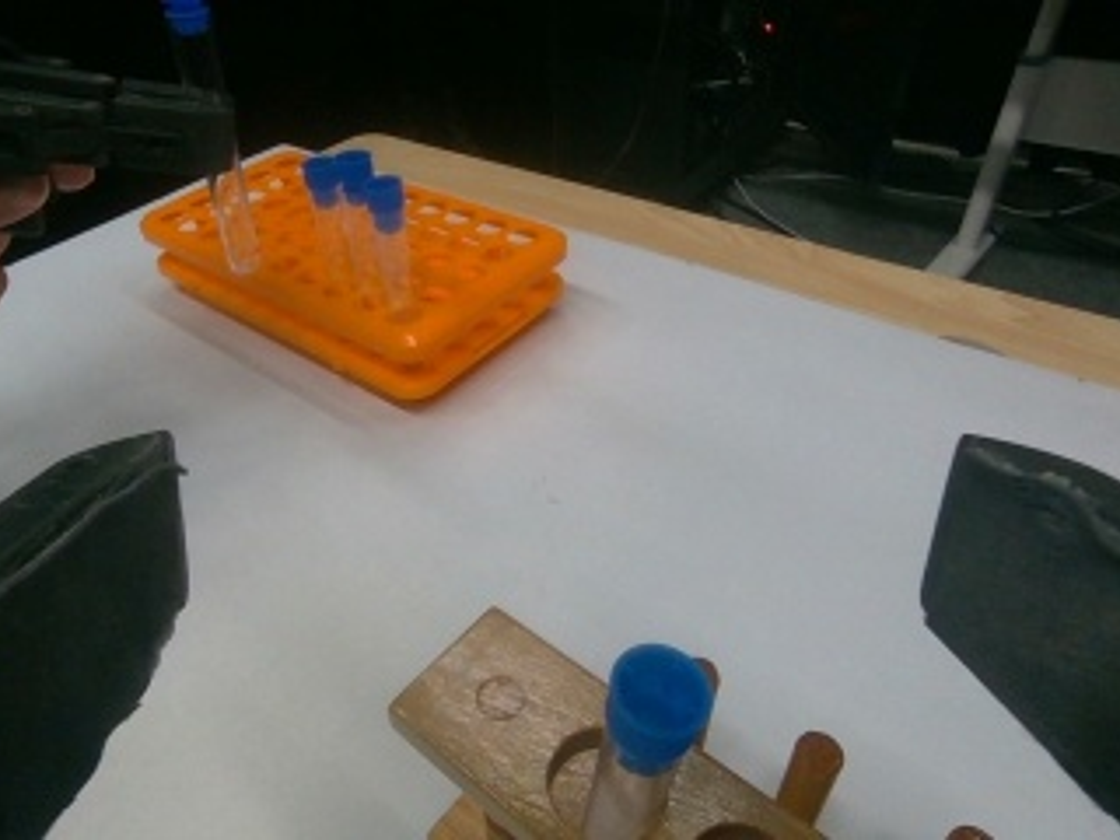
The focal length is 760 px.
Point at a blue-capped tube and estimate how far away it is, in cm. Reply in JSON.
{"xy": [659, 705], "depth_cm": 12.2}
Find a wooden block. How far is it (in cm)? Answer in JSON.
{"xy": [498, 712], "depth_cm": 16.0}
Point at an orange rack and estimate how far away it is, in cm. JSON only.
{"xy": [484, 253], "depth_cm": 39.4}
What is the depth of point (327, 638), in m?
0.28
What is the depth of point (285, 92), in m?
1.40
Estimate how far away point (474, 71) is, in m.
1.69
